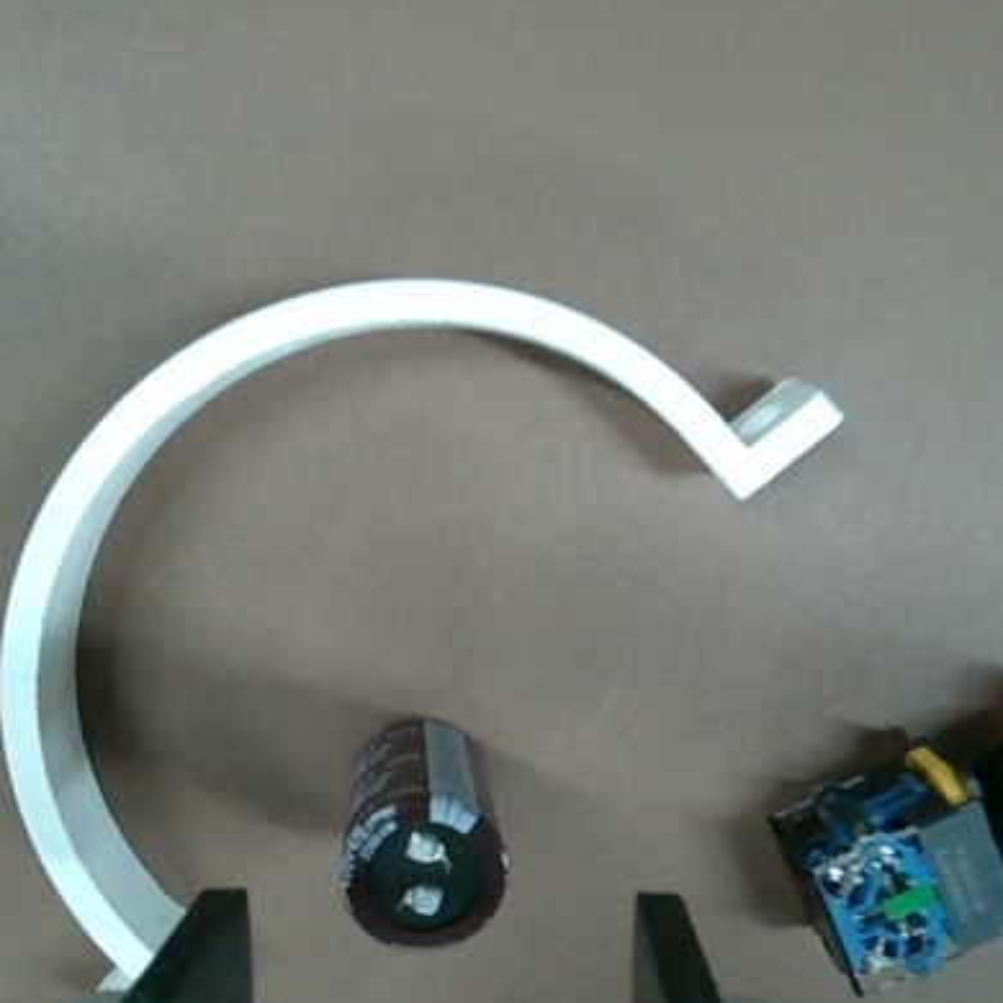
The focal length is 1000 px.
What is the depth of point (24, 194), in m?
0.188
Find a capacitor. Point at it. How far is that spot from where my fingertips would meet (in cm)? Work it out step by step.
Where the fingertips would meet: pixel (439, 974), depth ≈ 16.4 cm
Capacitor: pixel (423, 867), depth ≈ 17.2 cm
Ahead = object depth - fingertip depth = 17.2 - 16.4 = 0.8 cm
Right of the fingertips ≈ -0.3 cm
Down from the fingertips ≈ -1.5 cm
Distance = sqrt(ahead^2 + right^2 + down^2) = sqrt(0.8^2 + (-0.3)^2 + (-1.5)^2) = 1.7 cm
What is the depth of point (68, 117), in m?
0.186
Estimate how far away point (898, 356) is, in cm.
21.2
